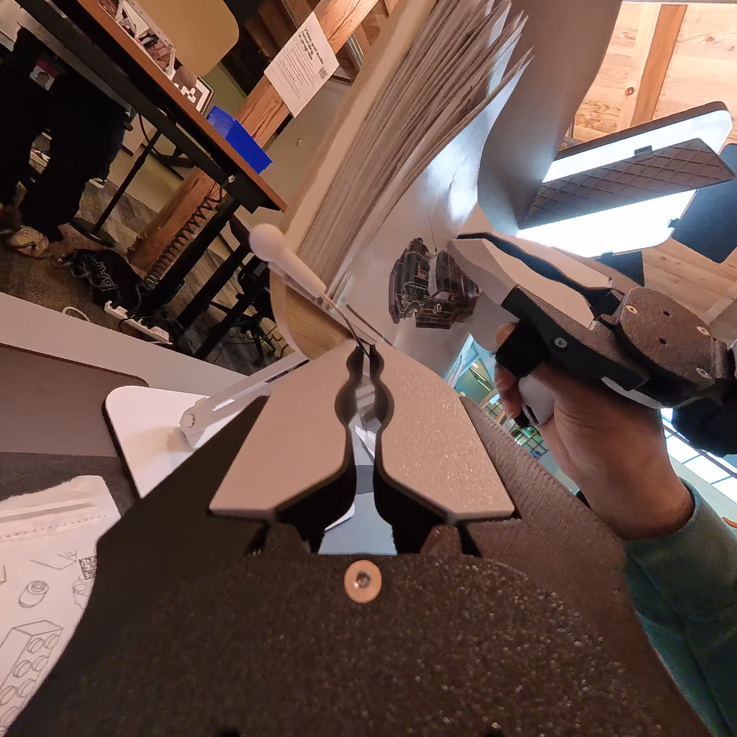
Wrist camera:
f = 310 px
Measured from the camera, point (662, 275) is 134.4 inches away.
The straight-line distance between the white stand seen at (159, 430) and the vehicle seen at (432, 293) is 8.7 inches.
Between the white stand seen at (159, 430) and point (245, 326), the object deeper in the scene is point (245, 326).
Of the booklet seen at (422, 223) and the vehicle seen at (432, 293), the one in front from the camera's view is the booklet.
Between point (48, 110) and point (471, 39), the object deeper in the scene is point (48, 110).
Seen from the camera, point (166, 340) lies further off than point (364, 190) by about 51.5 inches.
